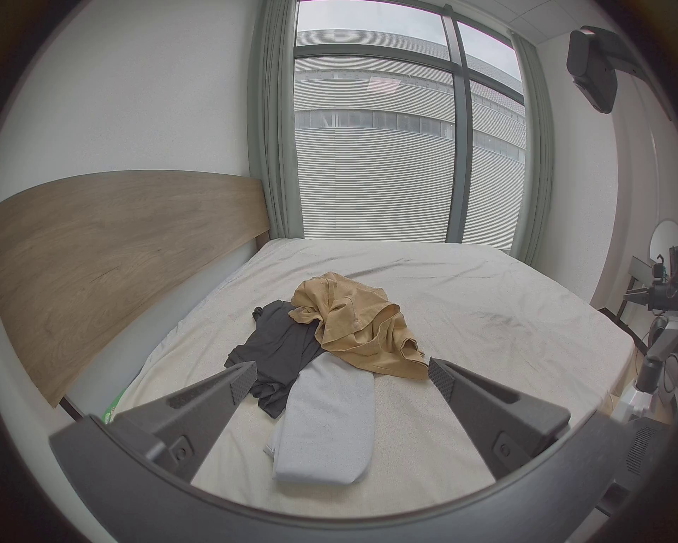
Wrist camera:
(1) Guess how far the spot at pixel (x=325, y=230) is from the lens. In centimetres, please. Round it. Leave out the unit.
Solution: 152
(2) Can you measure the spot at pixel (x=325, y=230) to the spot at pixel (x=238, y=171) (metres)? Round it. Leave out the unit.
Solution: 0.80
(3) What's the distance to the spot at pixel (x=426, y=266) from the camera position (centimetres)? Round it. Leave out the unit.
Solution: 91
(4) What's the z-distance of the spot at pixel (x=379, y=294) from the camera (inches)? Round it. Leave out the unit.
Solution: 20
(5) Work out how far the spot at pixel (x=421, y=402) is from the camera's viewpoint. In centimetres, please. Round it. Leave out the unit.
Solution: 29
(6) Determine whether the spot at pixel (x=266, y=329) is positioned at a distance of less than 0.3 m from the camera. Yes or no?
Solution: no
